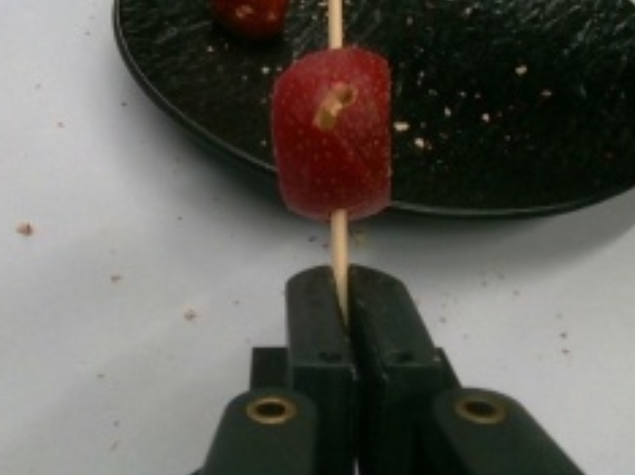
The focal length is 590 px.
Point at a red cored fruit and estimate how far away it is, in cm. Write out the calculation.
Position in the image: (332, 88)
Edges: (331, 50), (331, 215)
Apparent size = 215 - 50 = 165 px
Real size ≈ 2.5 cm
Distance from the camera = focal length * real size / apparent size = 590 * 2.5 / 165 = 8.9 cm
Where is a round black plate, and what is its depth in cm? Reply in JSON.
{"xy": [541, 90], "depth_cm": 21.8}
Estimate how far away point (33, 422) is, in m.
0.14
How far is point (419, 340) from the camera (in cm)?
7.9
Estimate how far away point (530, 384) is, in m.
0.15
